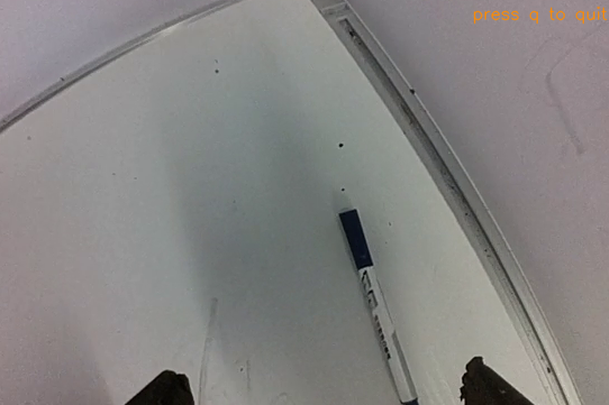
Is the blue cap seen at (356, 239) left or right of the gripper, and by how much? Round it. Right by 0.02m
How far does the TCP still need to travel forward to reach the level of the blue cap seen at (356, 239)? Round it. Roughly 0.16m
